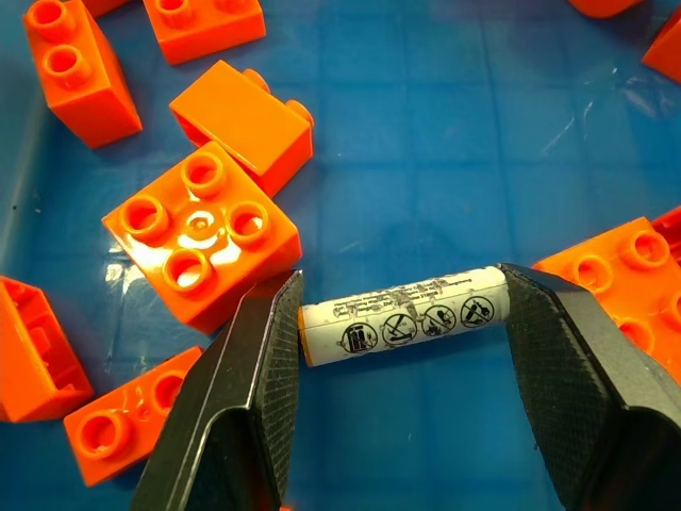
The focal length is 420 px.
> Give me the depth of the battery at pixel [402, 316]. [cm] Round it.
10 centimetres.
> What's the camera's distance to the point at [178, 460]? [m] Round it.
0.06 metres.
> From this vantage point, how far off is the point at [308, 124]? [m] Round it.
0.11 metres.
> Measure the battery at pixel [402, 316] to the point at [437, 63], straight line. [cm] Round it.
9 centimetres.
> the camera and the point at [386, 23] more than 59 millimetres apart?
Yes.
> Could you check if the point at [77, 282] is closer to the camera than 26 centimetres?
Yes.
